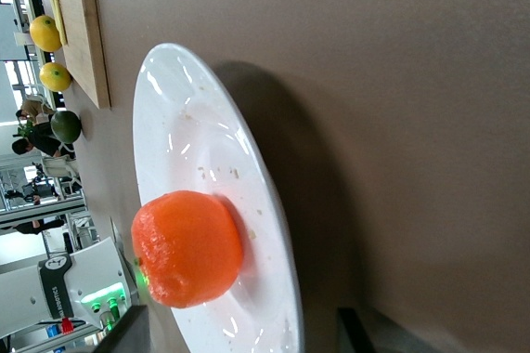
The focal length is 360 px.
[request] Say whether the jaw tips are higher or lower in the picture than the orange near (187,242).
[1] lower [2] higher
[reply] [1] lower
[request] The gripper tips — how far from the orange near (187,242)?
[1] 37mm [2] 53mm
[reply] [2] 53mm
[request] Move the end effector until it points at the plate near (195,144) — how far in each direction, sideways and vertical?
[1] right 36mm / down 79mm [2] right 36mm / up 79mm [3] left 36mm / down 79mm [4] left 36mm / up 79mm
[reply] [4] left 36mm / up 79mm
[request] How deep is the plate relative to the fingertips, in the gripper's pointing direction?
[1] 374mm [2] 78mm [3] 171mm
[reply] [2] 78mm
